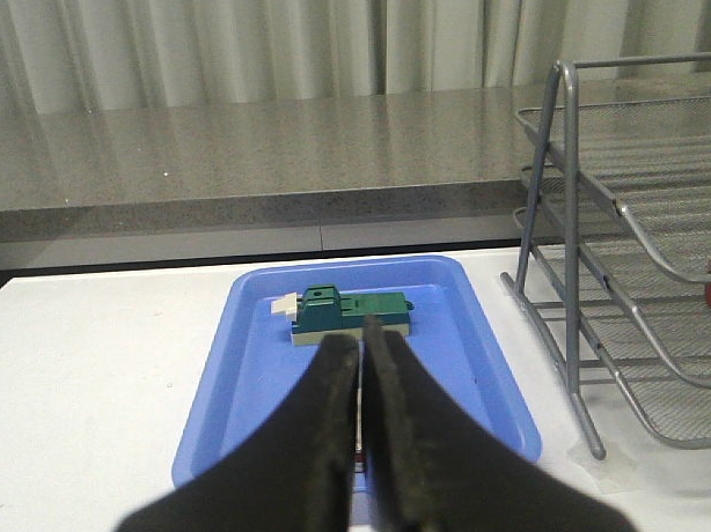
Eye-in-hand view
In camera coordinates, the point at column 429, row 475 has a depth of 2.7 inches.
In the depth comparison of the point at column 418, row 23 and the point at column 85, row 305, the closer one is the point at column 85, row 305.
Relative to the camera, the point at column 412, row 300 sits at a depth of 25.0 inches.
